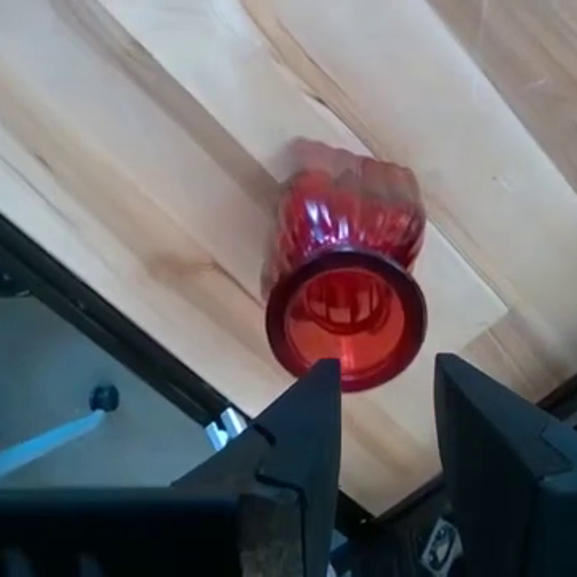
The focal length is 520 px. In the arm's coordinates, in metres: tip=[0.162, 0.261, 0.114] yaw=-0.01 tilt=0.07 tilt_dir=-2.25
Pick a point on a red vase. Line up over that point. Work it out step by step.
Red vase: pixel (345, 313)
Where the gripper would land: (386, 338)
Gap right in the picture ~ -0.010 m
Gap up in the picture ~ 0.004 m
Picture right, in the arm's axes = (cos(yaw), sin(yaw)) = (cos(-0.01), sin(-0.01)) = (1.000, -0.010)
Picture up, in the arm's axes = (-sin(yaw), cos(yaw)) = (0.010, 1.000)
Move = gap right * picture right + gap up * picture up = -0.010 * (1.000, -0.010) + 0.004 * (0.010, 1.000) = (-0.010, 0.004) m
New position = tip + move = (0.162, 0.261) + (-0.010, 0.004) = (0.152, 0.265) m
Length of the move = sqrt((-0.010)**2 + 0.004**2) = 0.011 m
Already lined up (within 0.02 m)? 0.011 < 0.02, so yes
